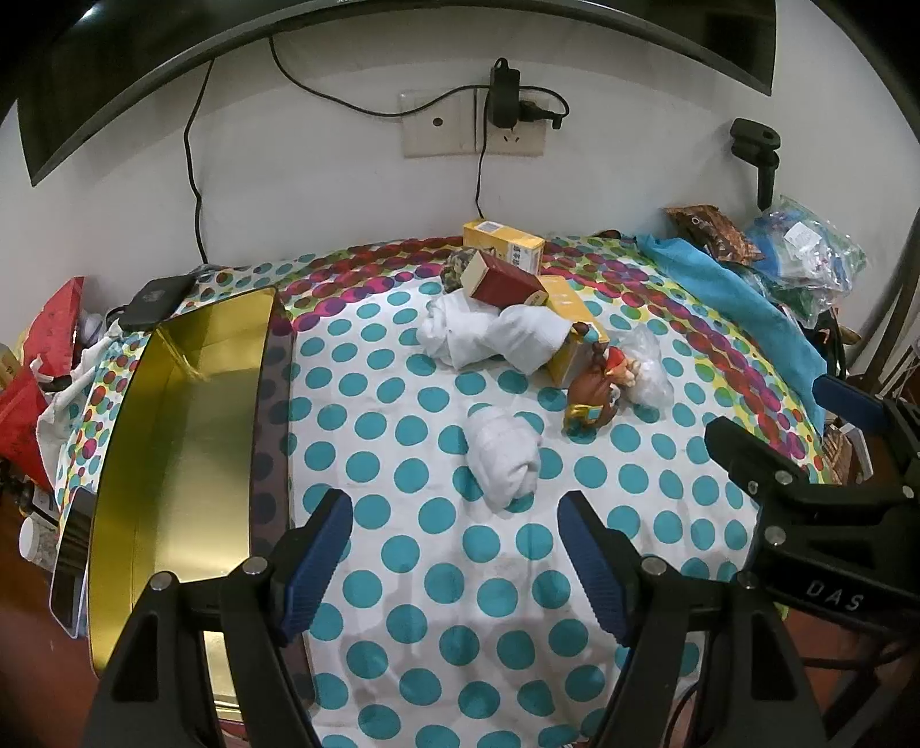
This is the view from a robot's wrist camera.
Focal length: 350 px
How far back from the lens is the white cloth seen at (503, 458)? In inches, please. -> 7.6 inches
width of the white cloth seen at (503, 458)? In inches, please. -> 1.9 inches
